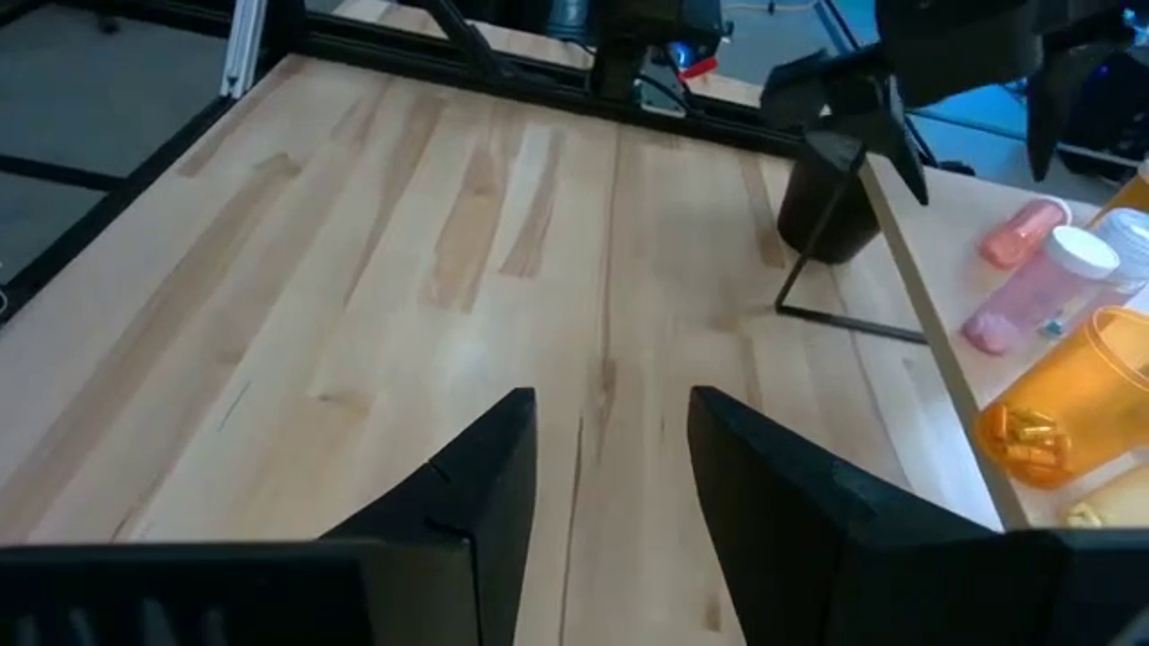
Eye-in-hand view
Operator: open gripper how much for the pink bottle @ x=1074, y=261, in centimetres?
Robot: ~2 centimetres
